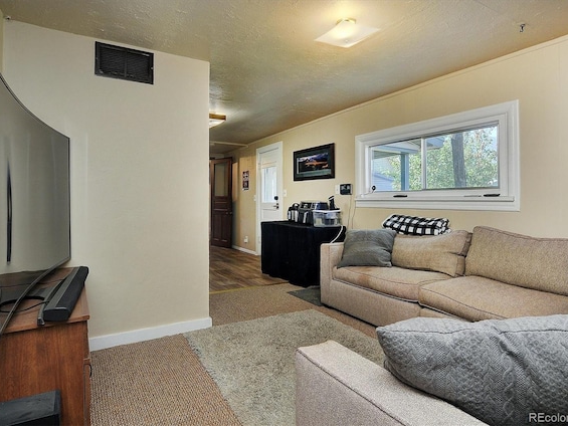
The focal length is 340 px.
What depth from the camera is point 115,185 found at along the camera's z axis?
2.47 meters

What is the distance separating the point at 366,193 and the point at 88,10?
10.7ft

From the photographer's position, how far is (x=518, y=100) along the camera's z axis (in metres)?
2.79

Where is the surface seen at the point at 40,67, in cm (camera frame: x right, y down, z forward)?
(-161, -96, 221)

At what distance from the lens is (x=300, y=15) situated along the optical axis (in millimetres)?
2147

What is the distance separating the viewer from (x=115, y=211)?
2.47m

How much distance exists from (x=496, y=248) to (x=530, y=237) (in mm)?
227

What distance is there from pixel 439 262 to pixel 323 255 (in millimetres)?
1086

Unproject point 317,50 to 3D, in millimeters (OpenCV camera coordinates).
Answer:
(255, -1265, 2669)

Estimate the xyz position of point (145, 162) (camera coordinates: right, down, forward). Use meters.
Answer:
(-1.07, -0.39, 2.58)

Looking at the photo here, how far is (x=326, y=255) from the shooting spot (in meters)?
3.44

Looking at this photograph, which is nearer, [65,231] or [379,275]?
[65,231]

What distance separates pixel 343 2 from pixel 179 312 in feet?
8.13

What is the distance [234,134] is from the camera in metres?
5.91

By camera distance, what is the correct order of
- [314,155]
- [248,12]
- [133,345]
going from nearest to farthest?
[248,12] → [133,345] → [314,155]

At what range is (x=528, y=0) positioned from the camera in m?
2.04

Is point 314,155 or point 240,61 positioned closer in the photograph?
point 240,61

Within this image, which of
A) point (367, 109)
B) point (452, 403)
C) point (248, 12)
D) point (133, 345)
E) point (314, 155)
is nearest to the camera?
point (452, 403)

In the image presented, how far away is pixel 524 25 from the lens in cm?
234

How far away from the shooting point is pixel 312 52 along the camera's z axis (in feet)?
8.87

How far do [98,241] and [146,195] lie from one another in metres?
0.48

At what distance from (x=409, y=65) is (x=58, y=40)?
2715 mm

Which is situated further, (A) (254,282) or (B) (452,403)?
(A) (254,282)
